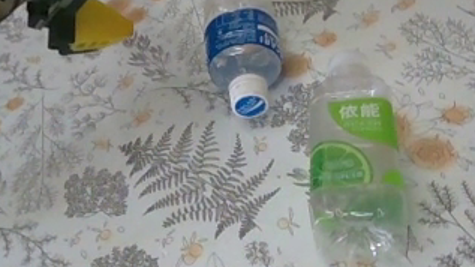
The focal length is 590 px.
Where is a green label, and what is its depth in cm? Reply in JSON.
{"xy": [367, 117], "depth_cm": 38.6}
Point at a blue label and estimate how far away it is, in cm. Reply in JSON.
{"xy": [240, 27], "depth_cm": 48.5}
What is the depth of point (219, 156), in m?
0.481
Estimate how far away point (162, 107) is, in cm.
54.6
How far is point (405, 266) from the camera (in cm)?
36.7
